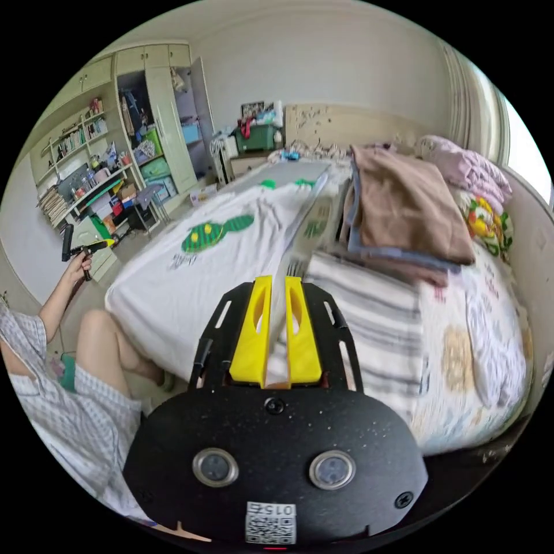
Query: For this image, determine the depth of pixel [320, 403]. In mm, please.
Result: 44 millimeters
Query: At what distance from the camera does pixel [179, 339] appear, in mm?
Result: 296 millimeters
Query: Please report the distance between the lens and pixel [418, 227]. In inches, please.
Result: 9.5 inches
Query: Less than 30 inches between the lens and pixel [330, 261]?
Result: Yes
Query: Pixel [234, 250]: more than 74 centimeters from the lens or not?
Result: No
